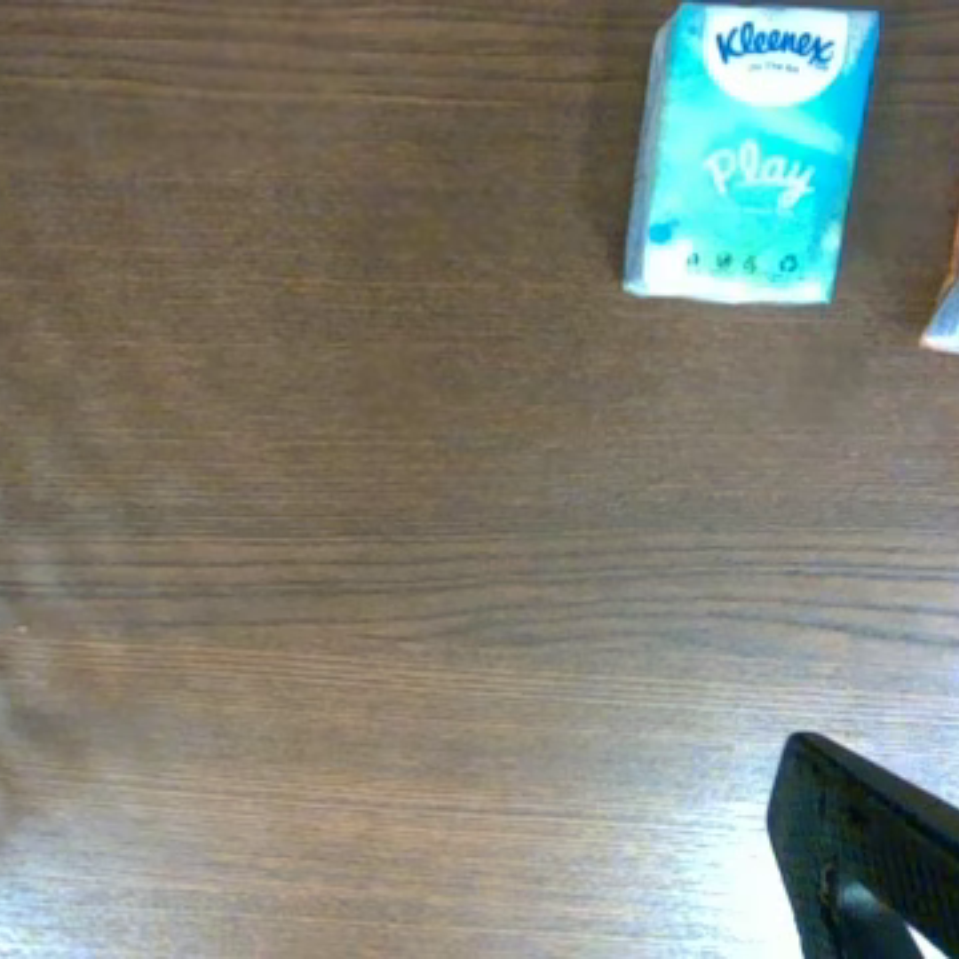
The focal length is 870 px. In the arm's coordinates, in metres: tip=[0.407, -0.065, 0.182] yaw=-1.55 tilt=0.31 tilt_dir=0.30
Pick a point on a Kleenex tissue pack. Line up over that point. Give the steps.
Kleenex tissue pack: at (763, 67)
Going straight down, the gripper lands at: (402, 493)
Error right in the picture ~ 0.094 m
Error up in the picture ~ 0.121 m
Picture right, in the arm's axes = (cos(yaw), sin(yaw)) = (cos(-1.55), sin(-1.55)) = (0.021, -1.000)
Picture up, in the arm's axes = (-sin(yaw), cos(yaw)) = (1.000, 0.021)
Move = error right * picture right + error up * picture up = 0.094 * (0.021, -1.000) + 0.121 * (1.000, 0.021) = (0.123, -0.091) m
Target = tip + move = (0.407, -0.065) + (0.123, -0.091) = (0.530, -0.156) m
Length of the move = sqrt(0.123**2 + (-0.091)**2) = 0.153 m
Lined up already (within 0.02 m)? 0.153 >= 0.02, so no
